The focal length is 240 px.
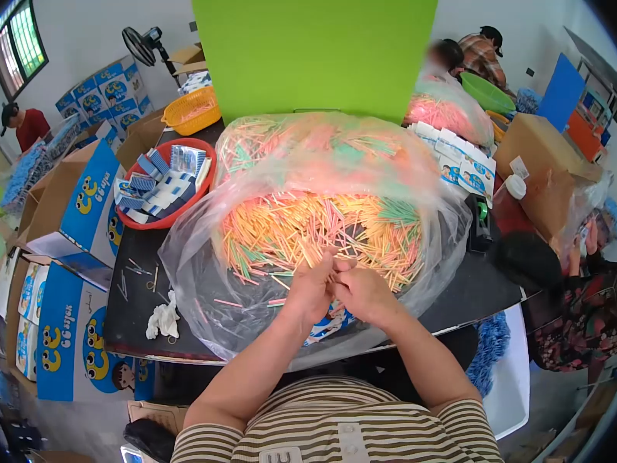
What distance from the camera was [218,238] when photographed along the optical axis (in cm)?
49.9

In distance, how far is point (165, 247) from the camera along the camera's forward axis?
0.374 meters

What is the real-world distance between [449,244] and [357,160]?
28.1 cm

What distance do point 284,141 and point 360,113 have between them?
34.0 cm

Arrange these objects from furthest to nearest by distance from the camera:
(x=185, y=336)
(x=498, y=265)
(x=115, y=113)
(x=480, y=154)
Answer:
(x=115, y=113), (x=480, y=154), (x=498, y=265), (x=185, y=336)

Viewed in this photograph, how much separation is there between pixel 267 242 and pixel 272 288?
97 mm

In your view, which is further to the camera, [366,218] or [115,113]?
[115,113]

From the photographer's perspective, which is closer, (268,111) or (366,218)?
(366,218)

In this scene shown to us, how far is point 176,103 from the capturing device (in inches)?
28.75

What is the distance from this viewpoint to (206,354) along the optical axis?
39.3 cm

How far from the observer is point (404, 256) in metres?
0.490

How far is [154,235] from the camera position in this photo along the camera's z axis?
0.515 metres

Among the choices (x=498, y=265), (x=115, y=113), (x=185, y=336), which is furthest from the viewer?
(x=115, y=113)

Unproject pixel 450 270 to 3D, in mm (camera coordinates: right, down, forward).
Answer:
(294, 81, 428)

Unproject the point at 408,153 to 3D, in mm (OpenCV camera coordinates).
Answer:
(250, -192, 535)

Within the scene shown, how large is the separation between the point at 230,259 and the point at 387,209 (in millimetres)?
369

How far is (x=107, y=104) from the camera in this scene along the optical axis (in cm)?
125.7

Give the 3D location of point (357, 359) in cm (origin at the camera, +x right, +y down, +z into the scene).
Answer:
(16.5, 42.0, 69.5)

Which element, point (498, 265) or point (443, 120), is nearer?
point (498, 265)

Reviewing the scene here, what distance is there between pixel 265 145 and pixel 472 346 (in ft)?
2.217

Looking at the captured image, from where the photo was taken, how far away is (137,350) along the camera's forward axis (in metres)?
0.377

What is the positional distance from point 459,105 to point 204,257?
94.3 cm

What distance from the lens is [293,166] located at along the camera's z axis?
49.2cm
